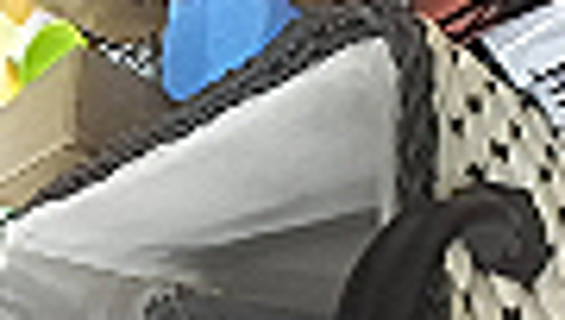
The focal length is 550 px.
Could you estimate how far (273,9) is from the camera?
15.45 inches

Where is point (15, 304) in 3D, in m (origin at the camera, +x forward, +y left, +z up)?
(0.412, 0.209, -0.113)

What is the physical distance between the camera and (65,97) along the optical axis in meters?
0.41

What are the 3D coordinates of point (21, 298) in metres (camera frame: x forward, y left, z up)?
(0.413, 0.204, -0.108)

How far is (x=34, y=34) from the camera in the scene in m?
0.67

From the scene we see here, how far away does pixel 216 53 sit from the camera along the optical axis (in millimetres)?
410

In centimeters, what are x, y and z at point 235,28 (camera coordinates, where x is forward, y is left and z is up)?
(40.2, 3.5, 9.6)

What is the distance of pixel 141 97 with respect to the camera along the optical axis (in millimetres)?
440

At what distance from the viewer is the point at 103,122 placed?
1.340ft

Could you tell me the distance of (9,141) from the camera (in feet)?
1.53

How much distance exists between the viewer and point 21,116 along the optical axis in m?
0.46

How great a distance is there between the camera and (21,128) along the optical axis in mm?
454
